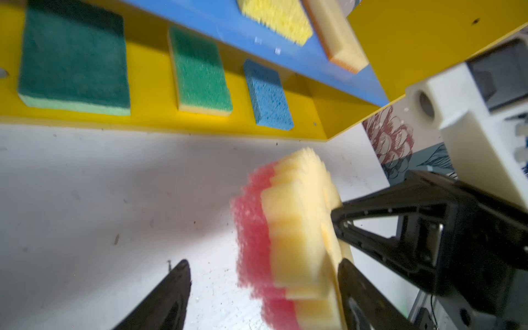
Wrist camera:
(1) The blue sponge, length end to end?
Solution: 122 mm.
